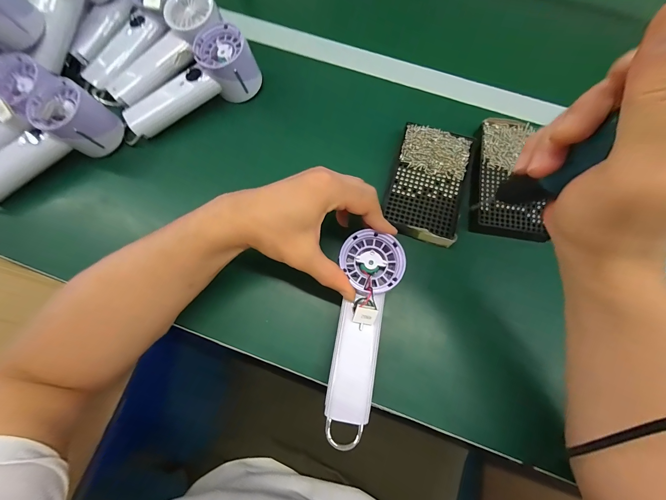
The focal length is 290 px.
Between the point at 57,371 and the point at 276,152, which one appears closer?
the point at 57,371

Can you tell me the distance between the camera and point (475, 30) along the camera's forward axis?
64.3 cm

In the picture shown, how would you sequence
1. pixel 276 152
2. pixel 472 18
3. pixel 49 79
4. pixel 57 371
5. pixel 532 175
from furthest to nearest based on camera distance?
pixel 472 18 > pixel 276 152 > pixel 49 79 > pixel 57 371 > pixel 532 175

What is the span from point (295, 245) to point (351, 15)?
76.4 centimetres

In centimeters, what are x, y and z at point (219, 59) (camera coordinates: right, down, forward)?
(-13.7, -23.1, 34.9)

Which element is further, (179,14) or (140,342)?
(179,14)

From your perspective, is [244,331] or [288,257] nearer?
[288,257]

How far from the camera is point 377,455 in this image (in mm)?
489

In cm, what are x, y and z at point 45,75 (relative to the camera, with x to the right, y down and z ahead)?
(-32.8, -20.0, 33.0)

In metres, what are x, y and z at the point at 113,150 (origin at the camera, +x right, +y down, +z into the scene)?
(-0.282, -0.127, 0.371)

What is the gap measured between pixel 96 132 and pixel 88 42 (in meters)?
0.146

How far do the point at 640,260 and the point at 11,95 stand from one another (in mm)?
584

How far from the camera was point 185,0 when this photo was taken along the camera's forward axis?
353 mm

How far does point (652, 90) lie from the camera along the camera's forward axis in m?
0.113

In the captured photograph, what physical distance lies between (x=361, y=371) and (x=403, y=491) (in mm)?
342

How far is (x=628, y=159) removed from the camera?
126mm

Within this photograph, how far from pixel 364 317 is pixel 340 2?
2.663 ft

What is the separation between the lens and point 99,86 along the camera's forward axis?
1.207ft

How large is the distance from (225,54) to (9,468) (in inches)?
16.51

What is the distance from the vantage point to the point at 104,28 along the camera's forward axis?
0.385 m

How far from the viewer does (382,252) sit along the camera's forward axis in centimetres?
28.6

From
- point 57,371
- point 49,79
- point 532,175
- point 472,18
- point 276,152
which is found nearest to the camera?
point 532,175

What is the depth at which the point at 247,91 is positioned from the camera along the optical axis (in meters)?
0.377
